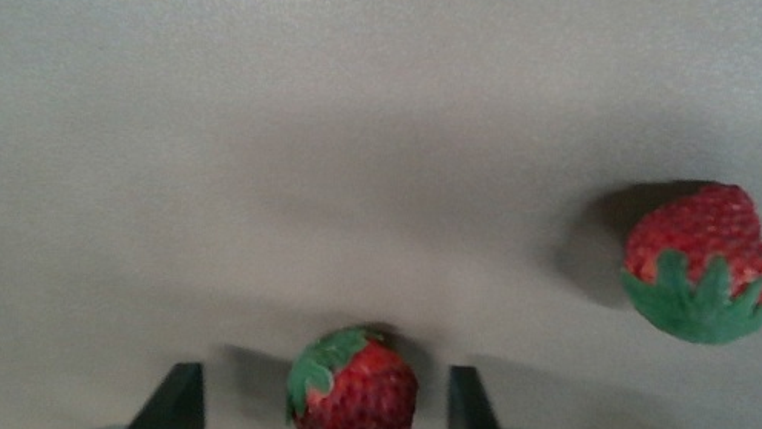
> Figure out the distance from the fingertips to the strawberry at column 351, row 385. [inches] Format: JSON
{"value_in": 1.1}
